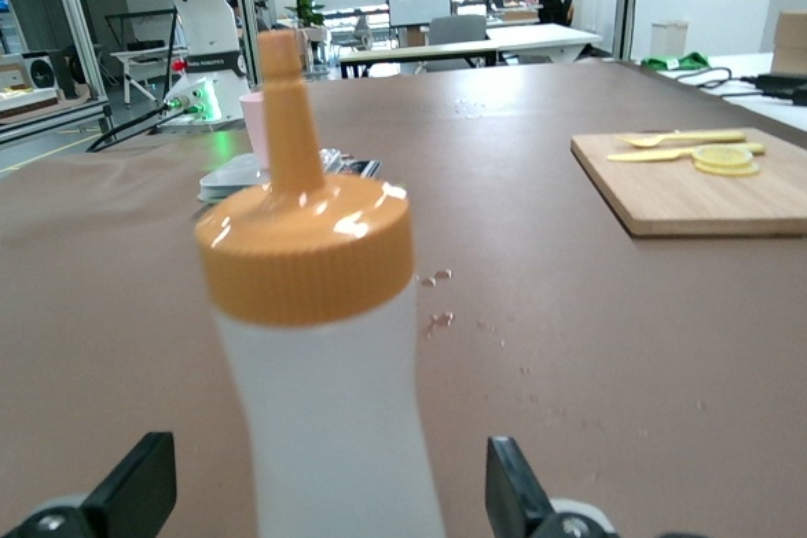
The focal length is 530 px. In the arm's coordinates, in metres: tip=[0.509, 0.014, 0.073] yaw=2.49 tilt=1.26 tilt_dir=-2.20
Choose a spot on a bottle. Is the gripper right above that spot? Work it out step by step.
Bottle: pixel (307, 251)
Spot straight below the gripper: (335, 446)
Error right in the picture ≈ 0.006 m, after correcting for the viewing angle (in raw pixels, the point is left of the landing spot)
Error up in the picture ≈ -0.026 m, after correcting for the viewing angle (in raw pixels, the point is above the landing spot)
Picture right, in the arm's axes = (cos(yaw), sin(yaw)) = (cos(2.49), sin(2.49)) = (-0.795, 0.606)
Picture up, in the arm's axes = (-sin(yaw), cos(yaw)) = (-0.606, -0.795)
Move = error right * picture right + error up * picture up = 0.006 * (-0.795, 0.606) + (-0.026) * (-0.606, -0.795) = (0.011, 0.024) m
New position = tip + move = (0.509, 0.014) + (0.011, 0.024) = (0.520, 0.038) m
Distance to move = sqrt(0.011^2 + 0.024^2) = 0.026 m
Lined up (within 0.02 m)? 0.026 >= 0.02, so no
